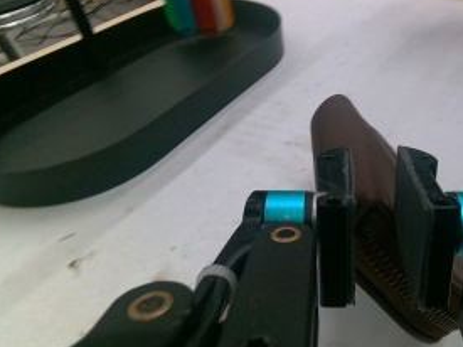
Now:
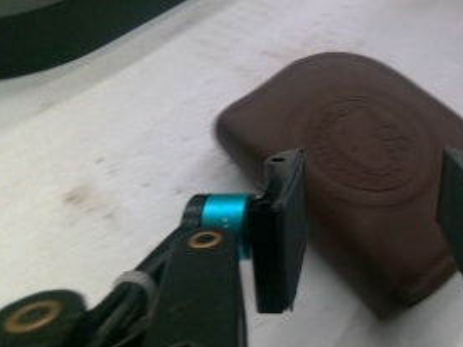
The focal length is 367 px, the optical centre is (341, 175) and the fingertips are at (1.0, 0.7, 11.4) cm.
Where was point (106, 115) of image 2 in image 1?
[174, 211]
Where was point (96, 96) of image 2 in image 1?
[164, 198]
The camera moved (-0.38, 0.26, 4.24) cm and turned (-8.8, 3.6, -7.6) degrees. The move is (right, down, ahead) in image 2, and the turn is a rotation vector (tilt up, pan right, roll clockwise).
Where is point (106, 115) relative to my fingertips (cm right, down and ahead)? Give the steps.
In image 1: (174, 211)
Lens distortion: small
Corrected for the turn = (174, 211) rotated by (8.8, -3.6, 7.6) degrees = (145, 130)
Parallax in x = 145 - 106 = 39 px
Pixels from centre = 145 - 341 = -196 px
Depth = (focal length * move right - pixels from centre * move ahead) / parallax = (367 * (-0.38) - (-196) * 4.24) / 39 = (-139.46 - (-831.04)) / 39 = 691.58 / 39 = 17.7 cm
Right of the camera ≈ -11.5 cm
Down from the camera ≈ -2.9 cm
Offset = (right, down, depth) - fingertips = (-11.5, -2.9, 17.7) - (1.0, 0.7, 11.4) = (-12.5, -3.6, 6.3) cm
If I closed now, would that point be between the fingertips? no
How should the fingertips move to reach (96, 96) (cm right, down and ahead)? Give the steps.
In image 1: (164, 198)
Lens distortion: small
Corrected for the turn = (164, 198) rotated by (8.8, -3.6, 7.6) degrees = (136, 115)
Parallax in x = 136 - 96 = 40 px
Pixels from centre = 136 - 341 = -205 px
Depth = (focal length * move right - pixels from centre * move ahead) / parallax = (367 * (-0.38) - (-205) * 4.24) / 40 = (-139.46 - (-869.2)) / 40 = 729.74 / 40 = 18.2 cm
Right of the camera ≈ -12.3 cm
Down from the camera ≈ -3.9 cm
Offset = (right, down, depth) - fingertips = (-12.3, -3.9, 18.2) - (1.0, 0.7, 11.4) = (-13.3, -4.6, 6.8) cm
If I closed now, would that point be between the fingertips? no
